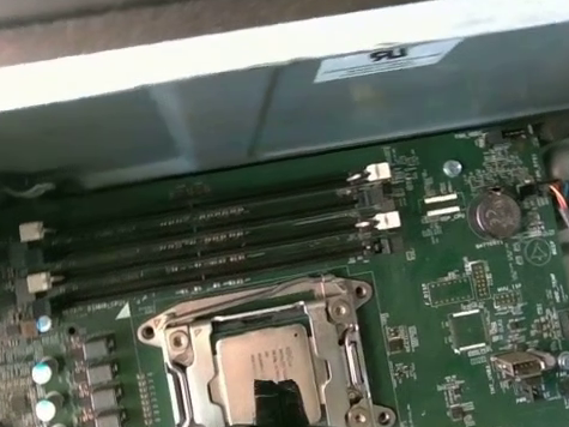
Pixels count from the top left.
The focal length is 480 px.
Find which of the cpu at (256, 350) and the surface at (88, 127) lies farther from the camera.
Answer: the cpu at (256, 350)
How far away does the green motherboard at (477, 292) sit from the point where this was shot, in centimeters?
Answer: 22 centimeters
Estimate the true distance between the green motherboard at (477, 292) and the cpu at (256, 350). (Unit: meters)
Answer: 0.10 meters
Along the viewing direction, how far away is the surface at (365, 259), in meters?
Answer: 0.21 meters
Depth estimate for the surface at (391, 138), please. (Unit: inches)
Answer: 8 inches
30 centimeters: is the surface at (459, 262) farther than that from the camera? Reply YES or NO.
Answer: NO
